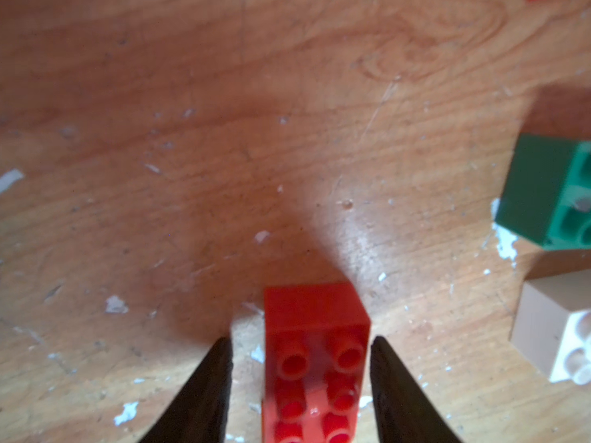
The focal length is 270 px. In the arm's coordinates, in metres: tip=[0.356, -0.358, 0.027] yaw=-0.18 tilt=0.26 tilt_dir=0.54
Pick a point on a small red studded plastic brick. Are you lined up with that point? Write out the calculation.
Small red studded plastic brick: pixel (316, 317)
Where the gripper would land: (300, 352)
Error right in the image ≈ 0.003 m
Error up in the image ≈ 0.021 m
Image right, in the arm's axes = (cos(yaw), sin(yaw)) = (cos(-0.18), sin(-0.18)) = (0.984, -0.179)
Image up, in the arm's axes = (-sin(yaw), cos(yaw)) = (0.179, 0.984)
Move = error right · image right + error up · image up = 0.003 · (0.984, -0.179) + 0.021 · (0.179, 0.984) = (0.007, 0.020) m
Goal = tip + move = (0.356, -0.358) + (0.007, 0.020) = (0.363, -0.338) m
Length of the move = √(0.007² + 0.020²) = 0.021 m
Lined up (within 0.02 m)? 0.021 ≥ 0.02, so no
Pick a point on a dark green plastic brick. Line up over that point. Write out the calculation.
Dark green plastic brick: pixel (589, 194)
Where the gripper would land: (300, 352)
Error right in the image ≈ 0.085 m
Error up in the image ≈ 0.054 m
Image right, in the arm's axes = (cos(yaw), sin(yaw)) = (cos(-0.18), sin(-0.18)) = (0.984, -0.179)
Image up, in the arm's axes = (-sin(yaw), cos(yaw)) = (0.179, 0.984)
Move = error right · image right + error up · image up = 0.085 · (0.984, -0.179) + 0.054 · (0.179, 0.984) = (0.093, 0.038) m
Goal = tip + move = (0.356, -0.358) + (0.093, 0.038) = (0.449, -0.320) m
Length of the move = √(0.093² + 0.038²) = 0.100 m
Already lined up (within 0.02 m)? 0.100 ≥ 0.02, so no
